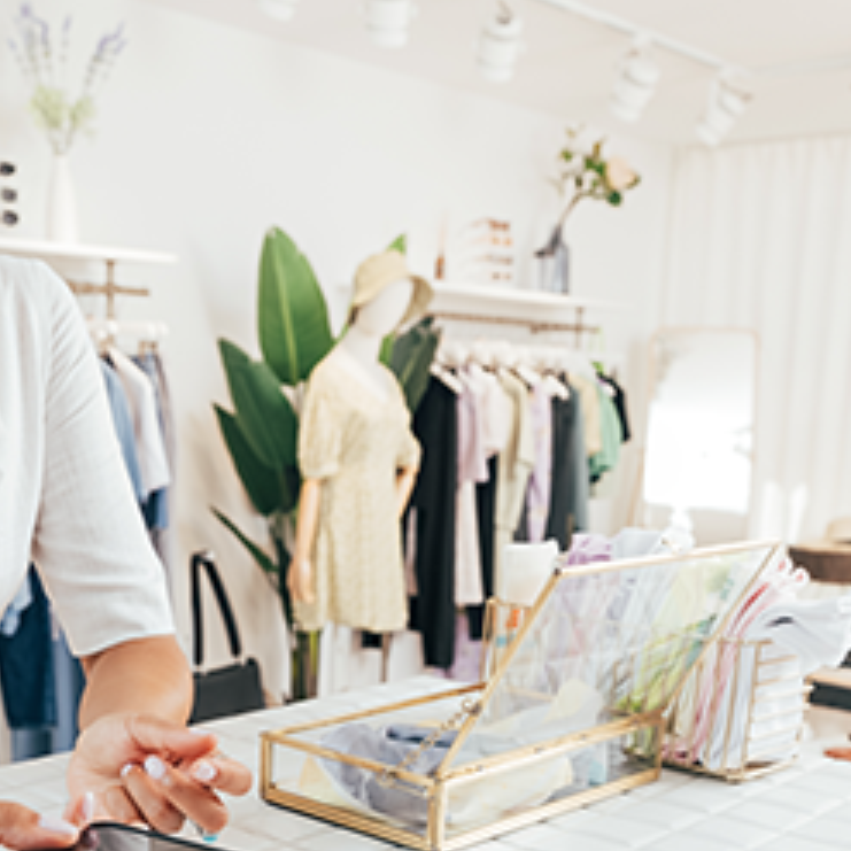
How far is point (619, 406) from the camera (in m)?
5.428
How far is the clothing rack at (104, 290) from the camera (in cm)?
381.9
